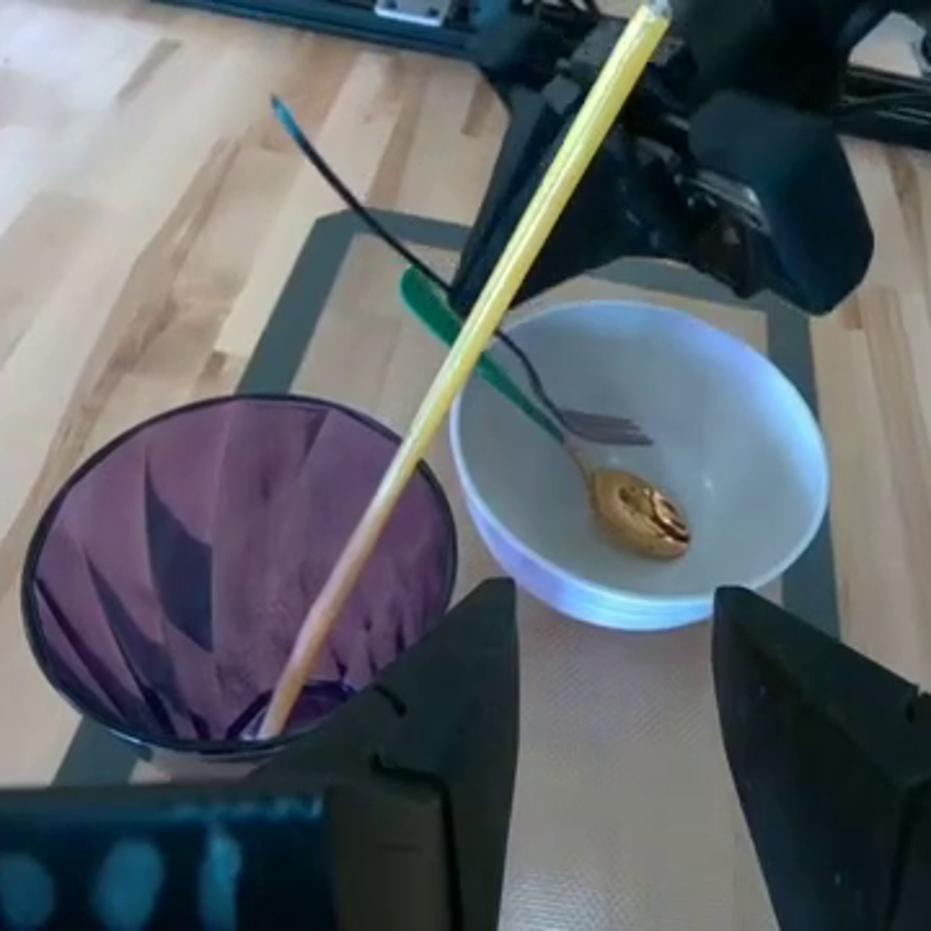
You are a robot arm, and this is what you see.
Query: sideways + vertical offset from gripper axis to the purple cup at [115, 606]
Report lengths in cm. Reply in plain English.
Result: The in-plane displacement from the gripper axis to the purple cup at [115, 606] amounts to 12.9 centimetres left and 5.6 centimetres down.
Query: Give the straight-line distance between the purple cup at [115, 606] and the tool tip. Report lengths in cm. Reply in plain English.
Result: The purple cup at [115, 606] lies roughly 17.5 centimetres from the fingertips.
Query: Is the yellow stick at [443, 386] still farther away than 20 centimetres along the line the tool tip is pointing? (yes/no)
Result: No
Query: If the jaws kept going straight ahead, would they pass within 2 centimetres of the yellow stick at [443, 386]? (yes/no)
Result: No
